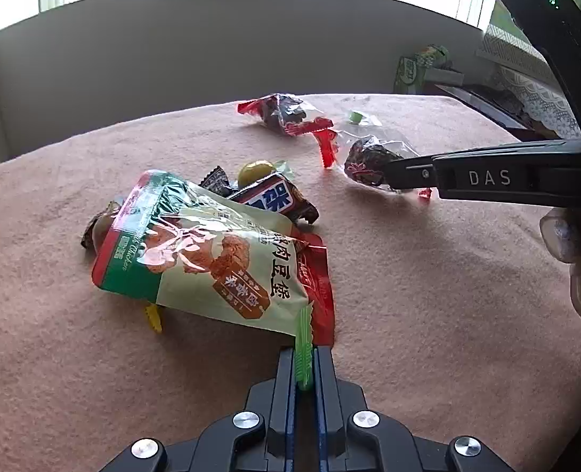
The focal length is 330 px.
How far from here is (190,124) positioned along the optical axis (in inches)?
12.03

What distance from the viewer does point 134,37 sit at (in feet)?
1.892

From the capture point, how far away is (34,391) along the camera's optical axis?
0.097 metres

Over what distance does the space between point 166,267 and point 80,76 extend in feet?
2.433

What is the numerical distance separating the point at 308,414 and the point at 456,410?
0.202ft

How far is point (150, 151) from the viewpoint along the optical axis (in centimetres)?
25.9

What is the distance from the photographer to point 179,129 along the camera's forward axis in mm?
293

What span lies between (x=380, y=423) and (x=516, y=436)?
8.7 centimetres

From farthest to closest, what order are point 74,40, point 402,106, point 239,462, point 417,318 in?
point 74,40, point 402,106, point 417,318, point 239,462

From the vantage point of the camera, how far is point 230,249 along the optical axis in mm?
121

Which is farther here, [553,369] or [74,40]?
[74,40]

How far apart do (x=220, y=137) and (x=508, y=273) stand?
0.253 metres

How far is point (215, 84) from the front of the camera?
0.740 m

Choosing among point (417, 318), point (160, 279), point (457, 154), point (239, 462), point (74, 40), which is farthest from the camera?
point (74, 40)

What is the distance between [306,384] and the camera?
0.327 ft

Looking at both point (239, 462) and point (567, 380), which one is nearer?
point (239, 462)

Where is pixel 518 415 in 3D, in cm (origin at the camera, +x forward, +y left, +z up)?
(10.3, -10.1, -7.7)

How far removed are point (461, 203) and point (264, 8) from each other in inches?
28.00

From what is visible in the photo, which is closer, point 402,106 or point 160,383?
point 160,383

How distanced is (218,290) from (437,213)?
16.8 centimetres

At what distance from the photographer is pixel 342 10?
2.396 feet

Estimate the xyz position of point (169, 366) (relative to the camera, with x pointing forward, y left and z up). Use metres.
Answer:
(0.118, 0.049, -0.051)

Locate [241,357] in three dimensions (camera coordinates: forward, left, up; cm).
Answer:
(12.4, 2.0, -4.8)
